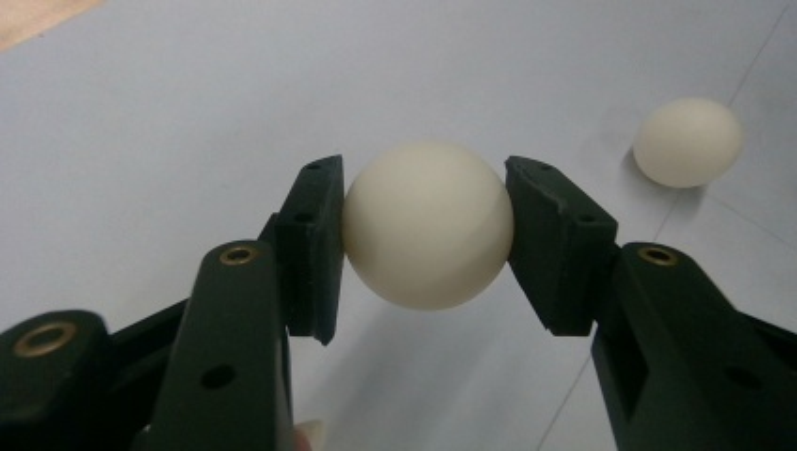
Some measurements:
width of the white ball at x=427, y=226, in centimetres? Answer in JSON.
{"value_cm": 4.4}
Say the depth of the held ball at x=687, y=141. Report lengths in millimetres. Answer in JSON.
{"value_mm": 170}
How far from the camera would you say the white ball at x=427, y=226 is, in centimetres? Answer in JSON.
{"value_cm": 9.5}
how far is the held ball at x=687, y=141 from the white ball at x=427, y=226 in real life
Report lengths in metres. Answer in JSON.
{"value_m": 0.142}
